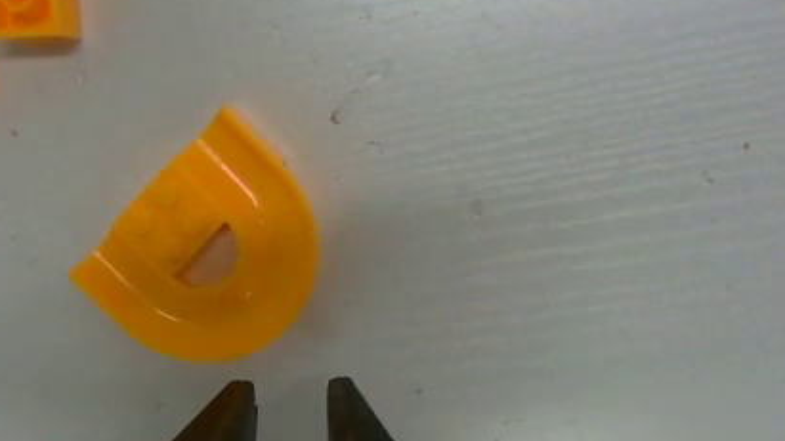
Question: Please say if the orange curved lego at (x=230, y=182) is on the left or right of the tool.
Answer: left

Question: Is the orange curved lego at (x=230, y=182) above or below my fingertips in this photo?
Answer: above

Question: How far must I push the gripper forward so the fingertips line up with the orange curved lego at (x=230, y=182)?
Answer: about 1.3in

